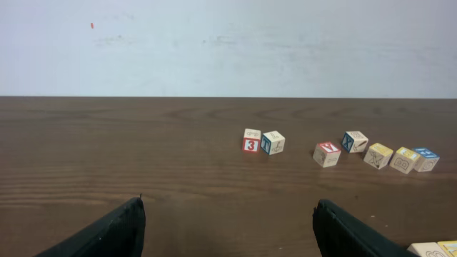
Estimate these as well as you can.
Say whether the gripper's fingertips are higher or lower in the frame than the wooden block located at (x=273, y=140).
Lower
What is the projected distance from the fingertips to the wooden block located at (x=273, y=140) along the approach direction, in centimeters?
28.1 cm
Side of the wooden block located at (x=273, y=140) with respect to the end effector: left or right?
Right
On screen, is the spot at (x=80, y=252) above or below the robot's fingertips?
Below
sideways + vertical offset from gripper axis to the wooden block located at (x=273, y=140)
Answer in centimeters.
Right by 7.5 cm, down by 12.2 cm
